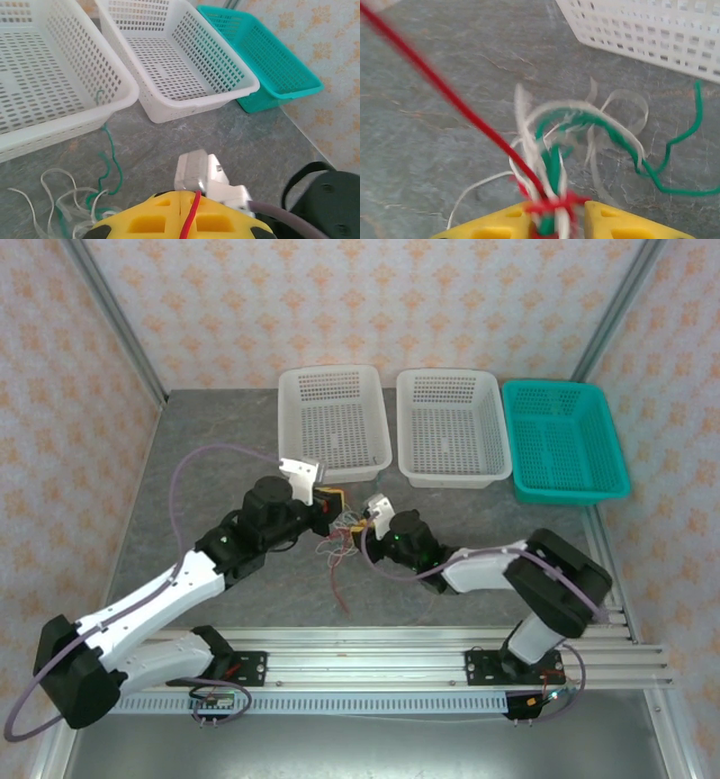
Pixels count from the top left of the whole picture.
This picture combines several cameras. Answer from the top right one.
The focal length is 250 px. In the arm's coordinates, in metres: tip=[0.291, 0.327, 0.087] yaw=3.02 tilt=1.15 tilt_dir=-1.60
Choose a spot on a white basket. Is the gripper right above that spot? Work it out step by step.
White basket: at (660, 29)
Where the gripper would land: (563, 213)
Offset right in the picture ≈ 0.069 m
Offset up in the picture ≈ 0.134 m
Picture right, in the arm's axes = (cos(yaw), sin(yaw)) = (cos(3.02), sin(3.02)) = (-0.993, 0.121)
Picture up, in the arm's axes = (-sin(yaw), cos(yaw)) = (-0.121, -0.993)
Move = offset right * picture right + offset up * picture up = 0.069 * (-0.993, 0.121) + 0.134 * (-0.121, -0.993) = (-0.085, -0.125) m
New position = tip + move = (0.291, 0.327) + (-0.085, -0.125) = (0.206, 0.202) m
Distance to move = sqrt((-0.085)^2 + (-0.125)^2) = 0.151 m
Lined up (within 0.02 m)? 0.151 >= 0.02, so no
